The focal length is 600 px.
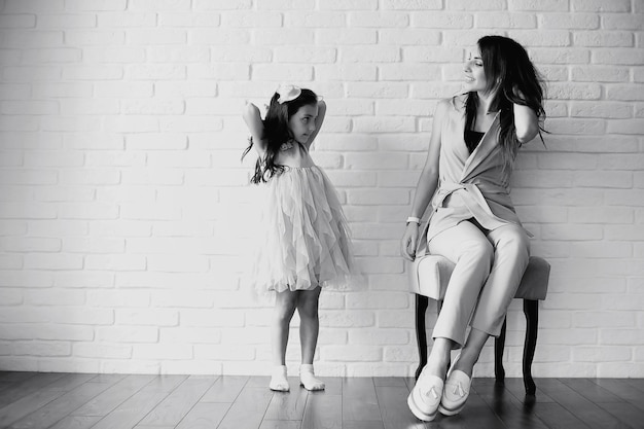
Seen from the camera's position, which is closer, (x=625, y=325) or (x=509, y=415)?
(x=509, y=415)

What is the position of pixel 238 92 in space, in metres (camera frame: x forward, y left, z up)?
(2.72, 0.38, 0.55)

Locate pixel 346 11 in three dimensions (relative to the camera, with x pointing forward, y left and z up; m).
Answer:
(2.72, -0.11, 0.91)

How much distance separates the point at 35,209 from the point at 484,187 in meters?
1.96

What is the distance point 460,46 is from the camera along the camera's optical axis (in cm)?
271

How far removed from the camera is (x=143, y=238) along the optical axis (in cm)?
270

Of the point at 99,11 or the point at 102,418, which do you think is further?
the point at 99,11

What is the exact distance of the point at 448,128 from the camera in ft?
8.14

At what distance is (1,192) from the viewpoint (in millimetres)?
2730

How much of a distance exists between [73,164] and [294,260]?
1.17 meters

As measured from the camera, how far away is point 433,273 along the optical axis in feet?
7.19

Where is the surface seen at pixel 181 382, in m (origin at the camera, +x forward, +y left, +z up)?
(2.48, 0.57, -0.69)

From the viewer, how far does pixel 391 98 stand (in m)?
2.71

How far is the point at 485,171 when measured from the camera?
7.92 ft

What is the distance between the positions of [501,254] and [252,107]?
42.8 inches

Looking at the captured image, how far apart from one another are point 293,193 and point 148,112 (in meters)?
0.86

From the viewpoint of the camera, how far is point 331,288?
8.68 feet

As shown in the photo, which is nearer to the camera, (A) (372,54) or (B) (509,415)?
(B) (509,415)

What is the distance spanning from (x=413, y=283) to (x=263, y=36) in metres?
1.28

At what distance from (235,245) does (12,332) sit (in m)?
1.06

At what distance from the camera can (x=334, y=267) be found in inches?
93.0
